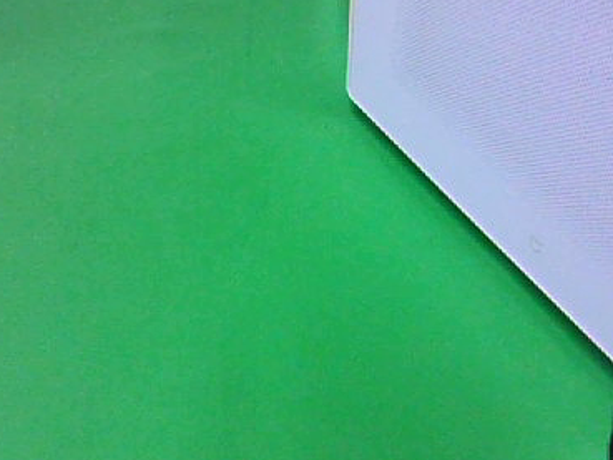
1. For my depth test, please say which of the white dotted panel located at (595,97) and the surface at (206,203) is the farther object.
The surface at (206,203)
2. distance from camera to the surface at (434,25)? A rough figure will do.
430 millimeters
3. Give me the depth of the surface at (509,225). A rough figure will do.
446 millimeters
4. What distance is the surface at (489,87) from the camera at? A rough figure will do.
410 millimeters
